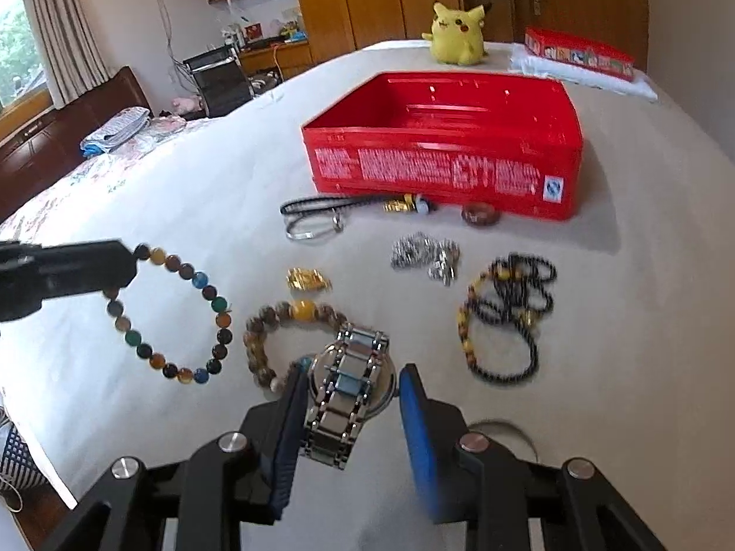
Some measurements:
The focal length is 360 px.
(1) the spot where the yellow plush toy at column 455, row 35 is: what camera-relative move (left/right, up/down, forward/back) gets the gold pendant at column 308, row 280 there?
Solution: 255 millimeters right, 548 millimeters up, 379 millimeters forward
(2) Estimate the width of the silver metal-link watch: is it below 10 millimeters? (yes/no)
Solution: no
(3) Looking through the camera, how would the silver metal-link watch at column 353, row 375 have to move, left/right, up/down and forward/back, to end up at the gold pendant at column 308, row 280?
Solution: 31 millimeters left, 32 millimeters up, 140 millimeters forward
